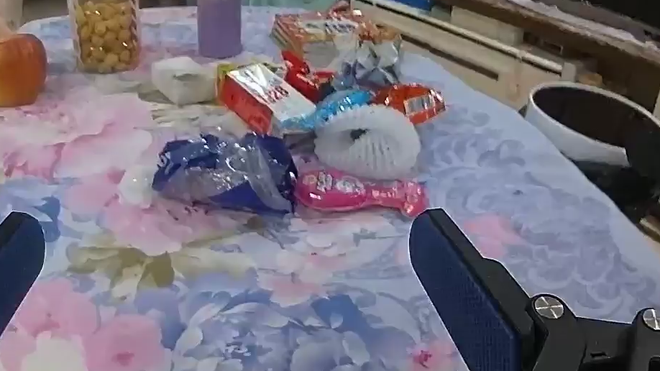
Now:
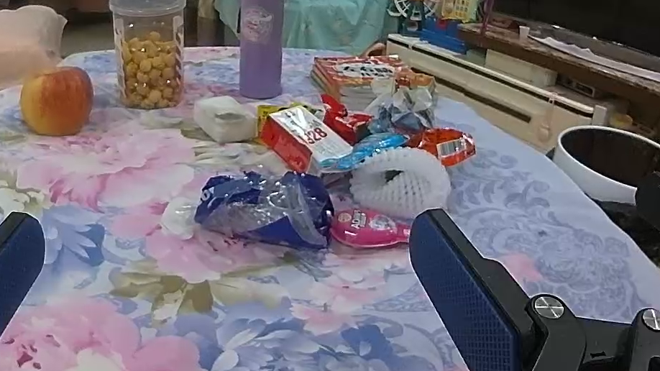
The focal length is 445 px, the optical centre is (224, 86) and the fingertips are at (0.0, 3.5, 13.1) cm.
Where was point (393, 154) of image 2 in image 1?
[359, 111]
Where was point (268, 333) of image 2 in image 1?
[233, 307]
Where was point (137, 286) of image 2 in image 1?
[95, 261]
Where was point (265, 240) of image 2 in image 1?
[227, 206]
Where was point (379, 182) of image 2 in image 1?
[344, 141]
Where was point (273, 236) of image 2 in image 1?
[235, 201]
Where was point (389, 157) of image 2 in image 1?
[354, 115]
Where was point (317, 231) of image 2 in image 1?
[280, 195]
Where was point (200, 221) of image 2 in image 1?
[158, 188]
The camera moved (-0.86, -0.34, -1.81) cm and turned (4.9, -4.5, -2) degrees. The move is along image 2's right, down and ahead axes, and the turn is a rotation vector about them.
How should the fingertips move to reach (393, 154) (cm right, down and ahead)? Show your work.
In image 1: (359, 111)
Lens distortion: small
Without the rotation = (359, 111) rotated by (-4.9, 4.5, 2) degrees = (398, 156)
Parallax in x = 398 - 393 = 5 px, too small to triangulate
Depth ~ 35.0 cm
Right of the camera ~ 14.2 cm
Down from the camera ~ 5.7 cm
From the fingertips = (right, down, depth) - fingertips = (14.2, 5.7, 35.0) - (0.0, 3.5, 13.1) = (14.2, 2.2, 21.9) cm
Between the fingers? no
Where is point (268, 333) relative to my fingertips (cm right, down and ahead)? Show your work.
In image 1: (233, 307)
Lens distortion: too large to triangulate
Depth ~ 23.7 cm
Right of the camera ~ 2.7 cm
Down from the camera ~ 14.9 cm
From the fingertips = (right, down, depth) - fingertips = (2.7, 14.9, 23.7) - (0.0, 3.5, 13.1) = (2.7, 11.4, 10.6) cm
Between the fingers? no
